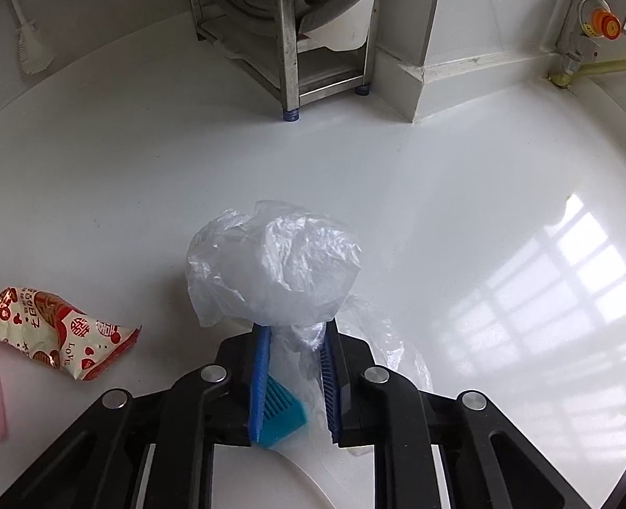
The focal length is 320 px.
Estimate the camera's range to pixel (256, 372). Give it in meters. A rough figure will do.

0.08

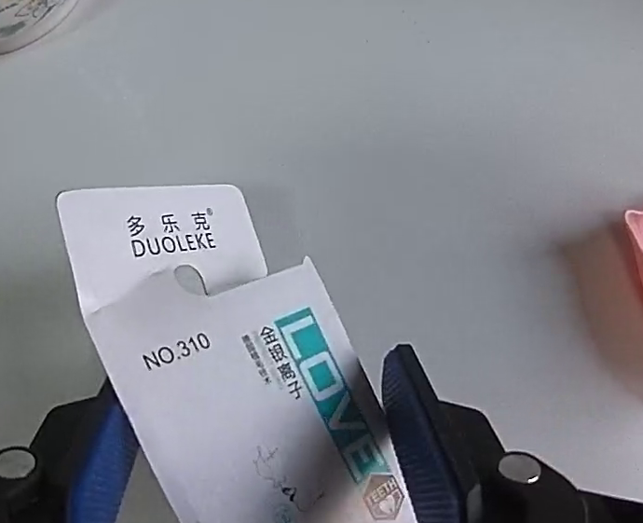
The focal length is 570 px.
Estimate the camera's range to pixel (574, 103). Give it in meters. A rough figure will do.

0.20

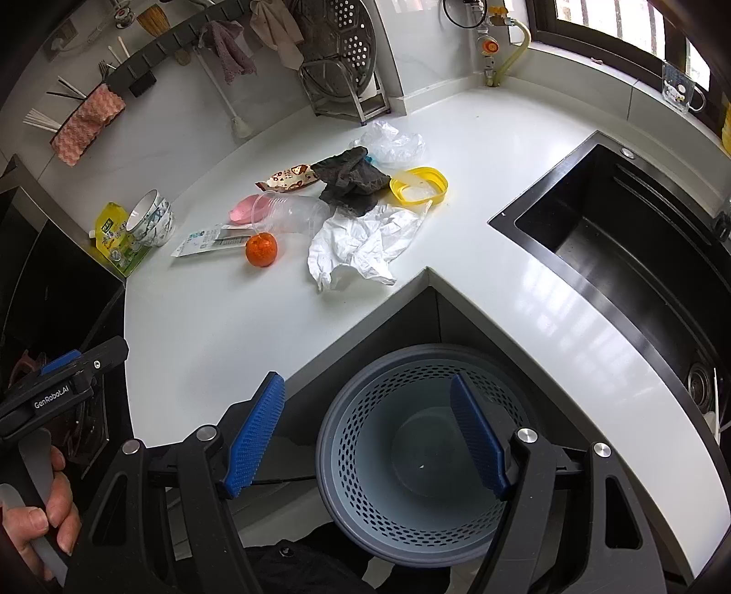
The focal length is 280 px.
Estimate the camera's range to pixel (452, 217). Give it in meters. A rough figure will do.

0.32

